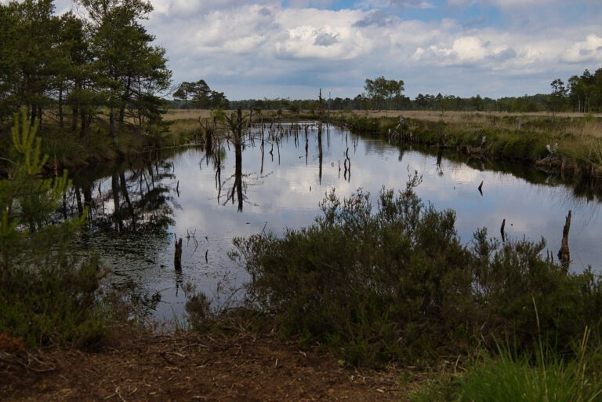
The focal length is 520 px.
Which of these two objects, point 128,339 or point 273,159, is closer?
point 128,339

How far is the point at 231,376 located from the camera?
4.47 m

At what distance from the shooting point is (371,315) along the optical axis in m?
5.23

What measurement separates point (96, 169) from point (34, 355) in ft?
86.7

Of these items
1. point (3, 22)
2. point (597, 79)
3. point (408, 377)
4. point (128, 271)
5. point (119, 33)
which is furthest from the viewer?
point (597, 79)

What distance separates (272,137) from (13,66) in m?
31.5

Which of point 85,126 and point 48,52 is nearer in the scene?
point 48,52

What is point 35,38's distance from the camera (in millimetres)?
25328

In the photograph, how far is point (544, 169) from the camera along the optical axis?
27.1m

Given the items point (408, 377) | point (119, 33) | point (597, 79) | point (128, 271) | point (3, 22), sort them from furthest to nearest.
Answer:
point (597, 79), point (119, 33), point (3, 22), point (128, 271), point (408, 377)

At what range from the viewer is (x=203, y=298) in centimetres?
612

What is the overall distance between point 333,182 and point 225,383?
20852 mm

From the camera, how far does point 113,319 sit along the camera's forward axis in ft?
19.9

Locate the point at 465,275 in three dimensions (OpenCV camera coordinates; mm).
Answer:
(1609, 726, 5051)

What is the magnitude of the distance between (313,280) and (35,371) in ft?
8.88

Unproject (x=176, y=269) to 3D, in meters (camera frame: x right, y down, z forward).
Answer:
(-2.63, 1.45, 10.91)

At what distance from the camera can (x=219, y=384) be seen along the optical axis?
14.1 feet

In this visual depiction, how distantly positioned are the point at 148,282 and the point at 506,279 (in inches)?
278

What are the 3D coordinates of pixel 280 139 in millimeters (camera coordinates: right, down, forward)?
(-2152, -6376, 53406)

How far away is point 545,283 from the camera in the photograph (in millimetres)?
5199

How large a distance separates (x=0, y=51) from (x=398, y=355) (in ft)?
69.4

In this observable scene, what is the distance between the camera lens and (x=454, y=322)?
5.04m

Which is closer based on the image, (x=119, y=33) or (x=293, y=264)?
(x=293, y=264)
